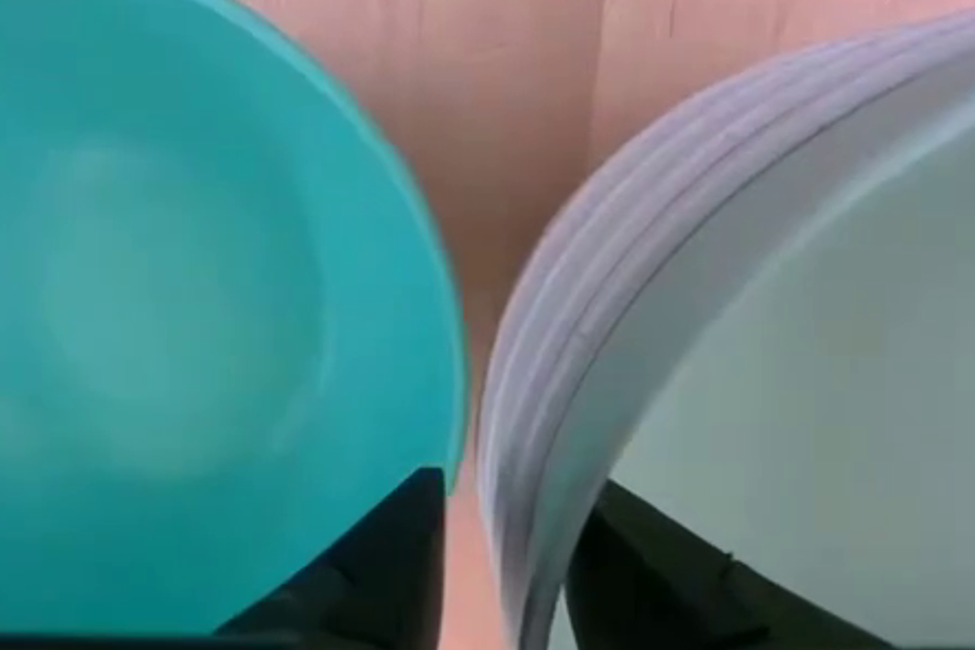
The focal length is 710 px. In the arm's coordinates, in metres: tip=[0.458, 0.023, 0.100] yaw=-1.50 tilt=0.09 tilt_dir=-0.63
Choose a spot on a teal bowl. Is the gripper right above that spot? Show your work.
Teal bowl: pixel (93, 321)
Going straight down, the gripper lands at: (500, 496)
Gap right in the picture ≈ -0.094 m
Gap up in the picture ≈ 0.011 m
Picture right, in the arm's axes = (cos(yaw), sin(yaw)) = (cos(-1.50), sin(-1.50)) = (0.071, -0.997)
Picture up, in the arm's axes = (-sin(yaw), cos(yaw)) = (0.997, 0.071)
Move = gap right × picture right + gap up × picture up = -0.094 × (0.071, -0.997) + 0.011 × (0.997, 0.071) = (0.004, 0.094) m
Target = tip + move = (0.458, 0.023) + (0.004, 0.094) = (0.462, 0.117) m
Length of the move = √(0.004² + 0.094²) = 0.094 m
Lined up (within 0.02 m)? 0.094 ≥ 0.02, so no
